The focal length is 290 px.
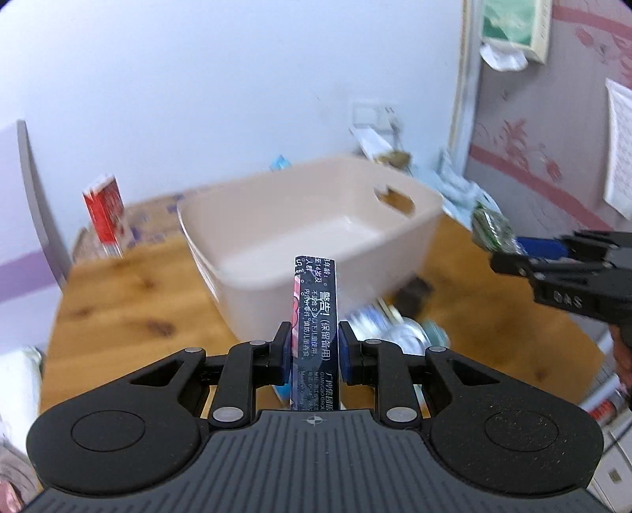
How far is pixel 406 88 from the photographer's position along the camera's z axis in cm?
70.6

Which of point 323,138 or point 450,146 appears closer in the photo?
point 323,138

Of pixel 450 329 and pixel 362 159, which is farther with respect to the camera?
pixel 362 159

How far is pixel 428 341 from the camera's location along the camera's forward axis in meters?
0.265

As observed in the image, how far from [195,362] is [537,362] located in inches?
15.36

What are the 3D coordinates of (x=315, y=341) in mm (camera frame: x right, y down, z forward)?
(0, 38, 135)

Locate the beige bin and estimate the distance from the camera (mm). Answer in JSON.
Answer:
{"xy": [395, 253], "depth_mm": 306}

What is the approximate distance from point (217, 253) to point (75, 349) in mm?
254

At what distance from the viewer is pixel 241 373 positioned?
80mm

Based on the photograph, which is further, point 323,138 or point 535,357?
point 323,138

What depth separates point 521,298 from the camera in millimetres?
375

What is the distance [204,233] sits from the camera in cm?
37.9

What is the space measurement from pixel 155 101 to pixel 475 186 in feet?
2.691

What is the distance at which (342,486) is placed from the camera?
4.0 centimetres

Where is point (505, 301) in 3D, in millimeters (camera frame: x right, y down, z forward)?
(282, 63, 371)

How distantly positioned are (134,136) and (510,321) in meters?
0.776

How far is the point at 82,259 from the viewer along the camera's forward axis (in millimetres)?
429

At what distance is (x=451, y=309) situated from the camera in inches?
14.25

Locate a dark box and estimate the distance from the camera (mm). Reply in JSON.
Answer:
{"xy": [315, 312], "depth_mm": 145}
